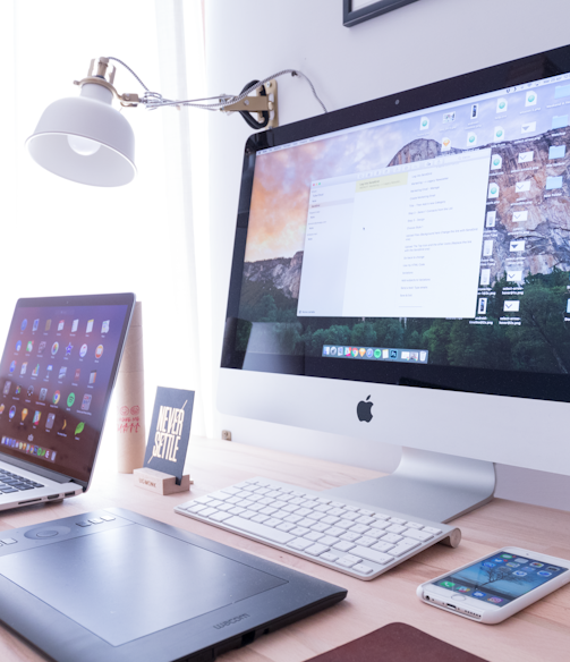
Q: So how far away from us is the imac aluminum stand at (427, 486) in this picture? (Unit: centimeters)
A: Looks like 86.2 centimeters.
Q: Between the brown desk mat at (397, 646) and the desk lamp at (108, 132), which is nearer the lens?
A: The closer one is the brown desk mat.
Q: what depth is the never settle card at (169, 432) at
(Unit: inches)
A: I'd say 36.3 inches.
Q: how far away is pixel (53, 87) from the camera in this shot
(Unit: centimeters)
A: Approximately 132.0 centimeters.
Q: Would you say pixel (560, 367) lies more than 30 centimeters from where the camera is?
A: yes
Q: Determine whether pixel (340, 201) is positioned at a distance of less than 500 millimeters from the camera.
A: no
